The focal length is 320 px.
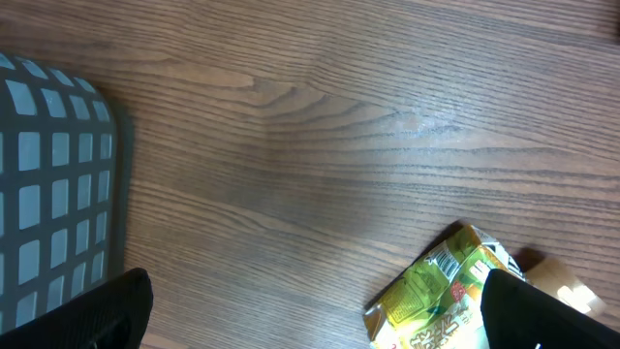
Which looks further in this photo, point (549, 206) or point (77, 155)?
point (549, 206)

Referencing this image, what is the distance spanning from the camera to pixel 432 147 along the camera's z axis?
278 mm

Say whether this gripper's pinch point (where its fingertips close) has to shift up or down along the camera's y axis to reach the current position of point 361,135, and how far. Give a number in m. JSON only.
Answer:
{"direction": "up", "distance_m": 0.071}

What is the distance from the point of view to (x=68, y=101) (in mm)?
224

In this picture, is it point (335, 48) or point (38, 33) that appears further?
point (38, 33)

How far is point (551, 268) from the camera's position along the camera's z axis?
277mm

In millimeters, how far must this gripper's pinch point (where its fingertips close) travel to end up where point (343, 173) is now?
201

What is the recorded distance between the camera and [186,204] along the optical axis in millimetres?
314

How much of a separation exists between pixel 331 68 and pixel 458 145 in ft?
0.43

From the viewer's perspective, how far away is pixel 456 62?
0.877 ft

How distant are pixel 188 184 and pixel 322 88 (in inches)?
6.31

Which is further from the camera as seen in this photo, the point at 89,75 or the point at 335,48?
the point at 89,75

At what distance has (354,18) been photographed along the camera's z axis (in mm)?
273

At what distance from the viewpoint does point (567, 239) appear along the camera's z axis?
273mm

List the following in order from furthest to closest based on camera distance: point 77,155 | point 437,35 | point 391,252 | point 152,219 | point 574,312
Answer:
point 152,219 → point 391,252 → point 437,35 → point 77,155 → point 574,312

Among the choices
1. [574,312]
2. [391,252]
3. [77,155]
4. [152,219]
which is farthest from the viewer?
[152,219]

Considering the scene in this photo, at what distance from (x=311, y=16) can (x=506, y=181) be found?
0.23 meters

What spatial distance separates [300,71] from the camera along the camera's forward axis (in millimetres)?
284

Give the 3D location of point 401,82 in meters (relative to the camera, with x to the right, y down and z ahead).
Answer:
(0.079, -0.082, 0.275)

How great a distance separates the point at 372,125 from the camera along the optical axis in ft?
0.93

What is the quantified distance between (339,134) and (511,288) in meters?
0.22

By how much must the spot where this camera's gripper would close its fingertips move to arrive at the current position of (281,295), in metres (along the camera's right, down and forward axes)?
(-0.029, 0.085, 0.218)

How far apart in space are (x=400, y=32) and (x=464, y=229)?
0.18 metres

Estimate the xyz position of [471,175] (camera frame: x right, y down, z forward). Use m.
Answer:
(0.141, 0.000, 0.277)

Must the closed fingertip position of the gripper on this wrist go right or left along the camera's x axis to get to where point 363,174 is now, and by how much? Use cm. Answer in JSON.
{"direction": "right", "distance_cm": 4.9}

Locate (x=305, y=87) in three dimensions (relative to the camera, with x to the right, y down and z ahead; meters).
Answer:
(-0.005, -0.080, 0.286)

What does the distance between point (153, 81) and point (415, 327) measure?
0.33 m
